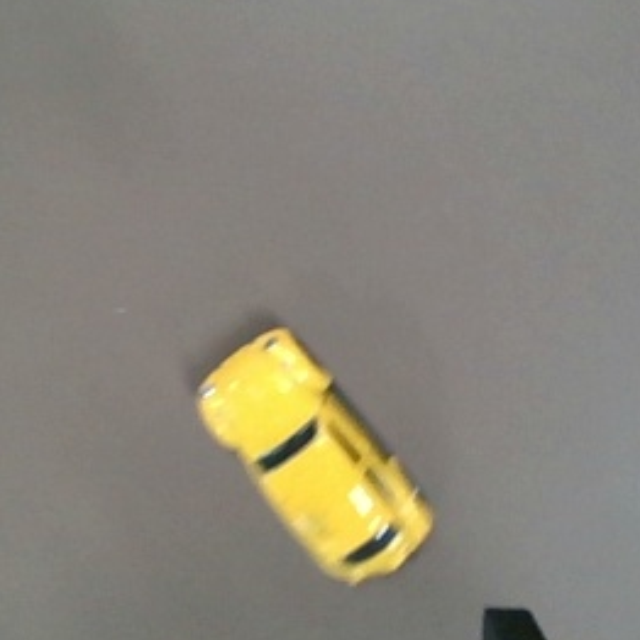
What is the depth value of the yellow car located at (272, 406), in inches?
I'd estimate 13.8 inches.

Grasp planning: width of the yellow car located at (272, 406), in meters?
0.045 meters or so.

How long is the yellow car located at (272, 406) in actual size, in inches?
I'd put the yellow car located at (272, 406) at 4.0 inches.

